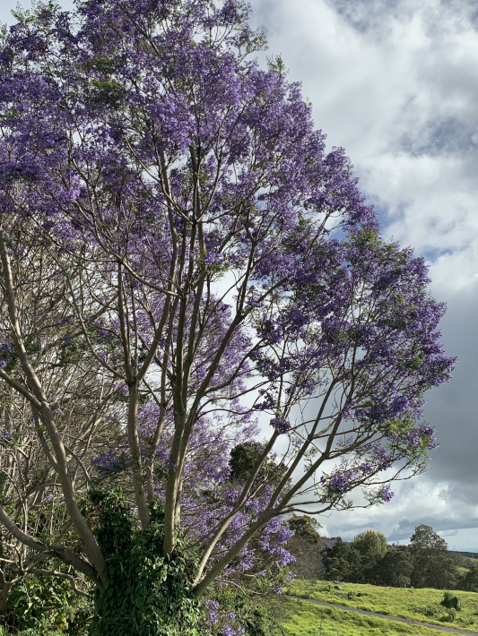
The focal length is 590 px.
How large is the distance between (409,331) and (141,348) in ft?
14.4

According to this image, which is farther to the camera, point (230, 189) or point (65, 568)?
point (65, 568)

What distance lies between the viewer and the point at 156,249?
9335mm

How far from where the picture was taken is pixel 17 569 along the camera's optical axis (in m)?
9.78

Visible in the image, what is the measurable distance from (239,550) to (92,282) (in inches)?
210

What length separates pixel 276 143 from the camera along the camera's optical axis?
829cm

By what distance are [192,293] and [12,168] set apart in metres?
2.99

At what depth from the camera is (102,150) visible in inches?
297

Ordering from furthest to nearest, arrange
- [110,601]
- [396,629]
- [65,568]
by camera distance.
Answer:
[396,629] → [65,568] → [110,601]

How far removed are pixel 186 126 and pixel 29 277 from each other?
526cm

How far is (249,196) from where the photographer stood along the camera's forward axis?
8262 mm

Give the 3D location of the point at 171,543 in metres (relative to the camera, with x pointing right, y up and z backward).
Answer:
(-0.93, -3.11, -8.27)

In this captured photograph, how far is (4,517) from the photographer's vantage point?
7828mm

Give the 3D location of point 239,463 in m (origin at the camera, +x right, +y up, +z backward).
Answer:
(0.02, -4.14, -17.04)

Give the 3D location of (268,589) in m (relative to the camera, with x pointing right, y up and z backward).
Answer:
(0.71, -6.58, -14.62)

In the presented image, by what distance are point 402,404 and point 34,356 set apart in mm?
6088

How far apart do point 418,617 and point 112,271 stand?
4671cm

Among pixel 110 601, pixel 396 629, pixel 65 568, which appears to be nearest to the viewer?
pixel 110 601

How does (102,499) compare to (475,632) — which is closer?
(102,499)

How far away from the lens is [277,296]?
9.00 meters

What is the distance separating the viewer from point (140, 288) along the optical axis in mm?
8983

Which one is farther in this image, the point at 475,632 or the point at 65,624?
the point at 475,632

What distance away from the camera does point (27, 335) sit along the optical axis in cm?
903
